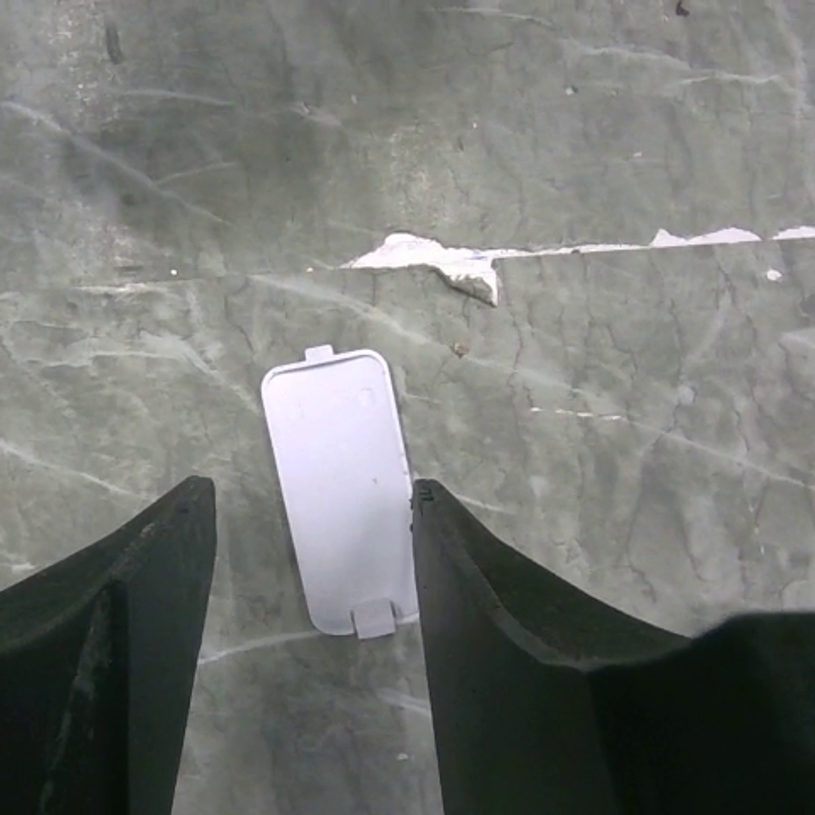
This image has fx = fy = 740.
Q: What is the true length of the small white cover at [331, 411], not its size in pixels? Tell me briefly.
A: Somewhere around 6.5 centimetres.
Q: check: width of the small white cover at [331, 411] < 1 centimetre?
A: nope
